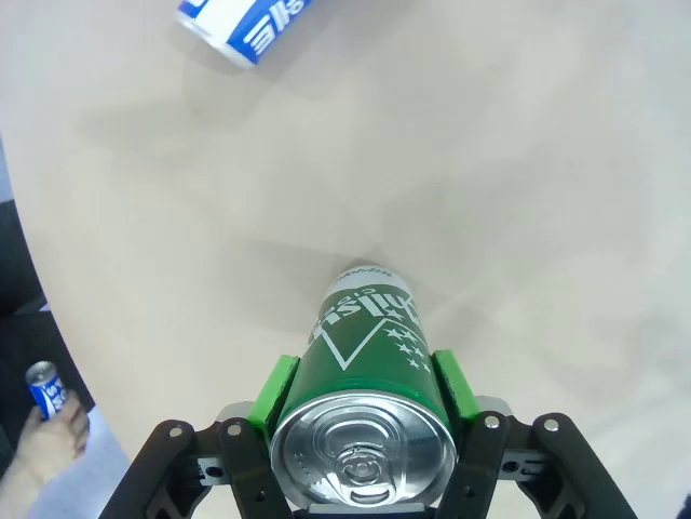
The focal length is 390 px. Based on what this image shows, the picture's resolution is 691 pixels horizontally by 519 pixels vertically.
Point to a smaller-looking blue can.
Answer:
(45, 389)

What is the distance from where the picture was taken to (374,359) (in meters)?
0.112

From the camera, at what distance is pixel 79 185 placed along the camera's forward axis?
0.686 ft

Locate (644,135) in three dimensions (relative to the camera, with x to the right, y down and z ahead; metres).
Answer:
(0.200, -0.088, 0.196)

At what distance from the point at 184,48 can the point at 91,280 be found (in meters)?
0.161

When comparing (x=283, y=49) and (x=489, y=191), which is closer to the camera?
(x=283, y=49)

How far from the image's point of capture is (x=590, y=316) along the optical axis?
0.760ft

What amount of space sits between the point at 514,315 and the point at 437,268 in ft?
0.202

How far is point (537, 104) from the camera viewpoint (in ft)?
0.639

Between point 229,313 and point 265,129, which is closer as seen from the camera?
point 265,129

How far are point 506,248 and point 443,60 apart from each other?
114mm

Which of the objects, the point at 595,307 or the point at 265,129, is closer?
the point at 265,129

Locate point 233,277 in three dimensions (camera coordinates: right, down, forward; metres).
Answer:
(-0.065, 0.006, 0.225)

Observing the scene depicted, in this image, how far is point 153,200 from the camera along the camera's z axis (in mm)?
213

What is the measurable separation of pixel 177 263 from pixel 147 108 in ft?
0.313

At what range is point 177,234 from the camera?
21.8 cm

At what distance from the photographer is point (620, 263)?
0.724ft

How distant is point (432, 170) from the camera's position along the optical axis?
0.680ft
